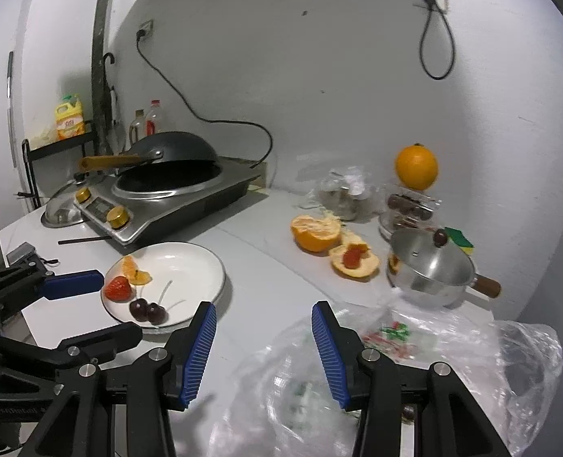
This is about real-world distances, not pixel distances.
How far off is point <160, 318> from point <170, 194>?
26 cm

Point <259, 427> is it farther from camera than point <378, 78>? Yes or no?
no

What is the distance between the camera and point <124, 244>?
33 cm

Which one is less deep in the scene, point <170, 194> or point <206, 251>?
point <206, 251>

I need the actual distance from point <83, 209> to point <124, 244>, not the on-screen one.
22 cm

Could you check which is nearer to the camera, point <160, 318> or point <83, 209>?
point <160, 318>

How far is point <259, 427> from point <206, 251>?
27 cm

